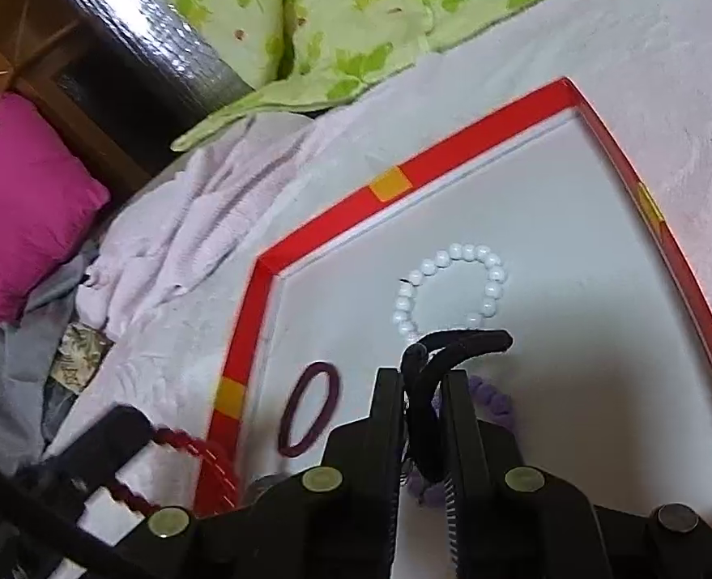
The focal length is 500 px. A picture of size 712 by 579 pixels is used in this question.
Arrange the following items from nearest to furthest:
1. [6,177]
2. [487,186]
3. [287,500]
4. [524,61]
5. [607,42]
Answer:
[287,500], [487,186], [607,42], [524,61], [6,177]

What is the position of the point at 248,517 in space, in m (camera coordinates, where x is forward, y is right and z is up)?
(0.076, -0.019, -0.038)

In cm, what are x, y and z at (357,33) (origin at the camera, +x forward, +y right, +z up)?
(64.6, -0.5, 36.4)

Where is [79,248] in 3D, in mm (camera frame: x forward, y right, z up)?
(827, -519, 67)

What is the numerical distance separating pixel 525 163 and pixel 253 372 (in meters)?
0.224

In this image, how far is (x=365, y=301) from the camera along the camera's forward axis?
0.303 m

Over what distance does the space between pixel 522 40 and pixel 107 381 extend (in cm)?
63.4

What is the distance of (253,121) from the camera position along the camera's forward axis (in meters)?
0.636

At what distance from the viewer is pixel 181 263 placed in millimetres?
605

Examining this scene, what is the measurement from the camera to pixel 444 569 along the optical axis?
0.568ft

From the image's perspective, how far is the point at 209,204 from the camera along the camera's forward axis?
1.875 feet

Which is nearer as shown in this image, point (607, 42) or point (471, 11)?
point (607, 42)

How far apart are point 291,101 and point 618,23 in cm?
44.9

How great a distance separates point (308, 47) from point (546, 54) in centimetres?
49.9

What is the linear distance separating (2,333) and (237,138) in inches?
23.47

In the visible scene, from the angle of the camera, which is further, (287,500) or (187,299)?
(187,299)

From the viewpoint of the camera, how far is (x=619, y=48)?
0.982ft

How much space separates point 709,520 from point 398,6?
68.0 centimetres

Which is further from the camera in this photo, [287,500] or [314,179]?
[314,179]

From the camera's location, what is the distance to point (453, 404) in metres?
0.107

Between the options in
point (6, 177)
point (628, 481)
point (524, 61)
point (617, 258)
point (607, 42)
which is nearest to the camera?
point (628, 481)

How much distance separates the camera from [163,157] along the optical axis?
1031mm

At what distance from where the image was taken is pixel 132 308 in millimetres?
679
